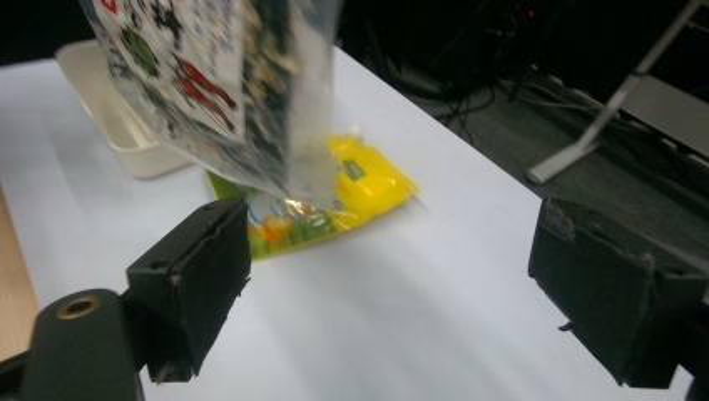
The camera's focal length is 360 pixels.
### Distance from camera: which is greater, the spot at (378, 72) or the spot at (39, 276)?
The spot at (378, 72)

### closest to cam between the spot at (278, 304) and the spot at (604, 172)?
The spot at (278, 304)

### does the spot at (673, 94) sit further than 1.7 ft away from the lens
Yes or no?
Yes

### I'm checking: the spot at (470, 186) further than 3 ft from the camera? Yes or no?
No

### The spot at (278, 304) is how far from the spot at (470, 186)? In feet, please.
About 1 ft

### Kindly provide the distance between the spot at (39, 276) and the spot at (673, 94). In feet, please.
About 6 ft

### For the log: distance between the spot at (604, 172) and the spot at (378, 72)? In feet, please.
About 4 ft

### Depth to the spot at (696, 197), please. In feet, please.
About 5 ft

